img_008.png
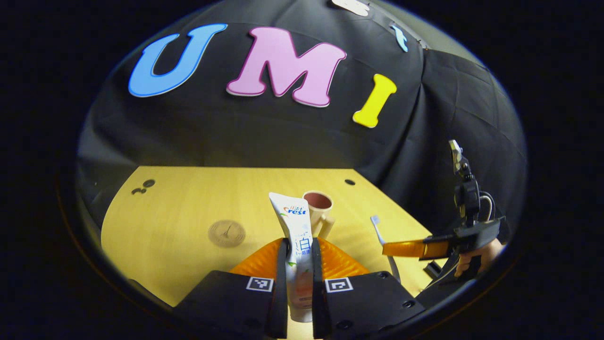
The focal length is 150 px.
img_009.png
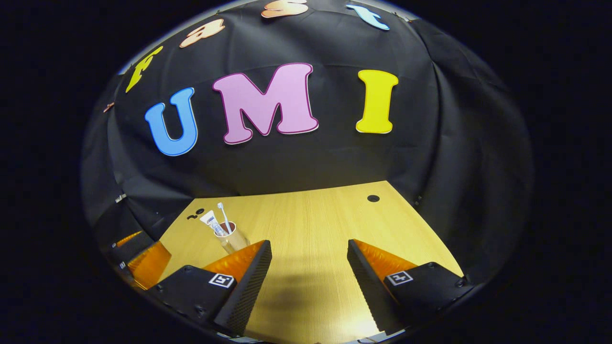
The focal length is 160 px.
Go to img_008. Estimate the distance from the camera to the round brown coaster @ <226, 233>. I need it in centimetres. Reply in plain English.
The round brown coaster @ <226, 233> sits about 29.6 centimeters away.
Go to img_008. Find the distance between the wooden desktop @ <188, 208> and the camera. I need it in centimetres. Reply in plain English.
About 31.6 centimeters.
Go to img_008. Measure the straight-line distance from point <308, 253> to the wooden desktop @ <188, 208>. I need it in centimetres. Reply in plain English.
About 37.2 centimeters, straight-line.
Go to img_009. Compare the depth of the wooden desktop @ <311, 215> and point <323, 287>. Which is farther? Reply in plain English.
The wooden desktop @ <311, 215>, it's more distant.
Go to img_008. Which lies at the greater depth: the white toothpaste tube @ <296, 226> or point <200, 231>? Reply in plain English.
My answer is point <200, 231>.
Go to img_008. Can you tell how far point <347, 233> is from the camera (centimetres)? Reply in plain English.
Close to 38.9 centimeters.
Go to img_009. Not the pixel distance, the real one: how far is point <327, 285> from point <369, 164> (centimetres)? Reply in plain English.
I get 56.3 centimeters.
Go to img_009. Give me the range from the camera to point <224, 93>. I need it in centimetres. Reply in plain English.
40.8 centimeters or so.
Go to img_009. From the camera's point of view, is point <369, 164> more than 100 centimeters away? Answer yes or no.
No.
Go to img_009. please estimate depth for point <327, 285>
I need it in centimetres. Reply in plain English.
It's roughly 27.9 centimeters from the lens.
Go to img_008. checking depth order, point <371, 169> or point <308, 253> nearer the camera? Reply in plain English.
I'd say point <308, 253>.
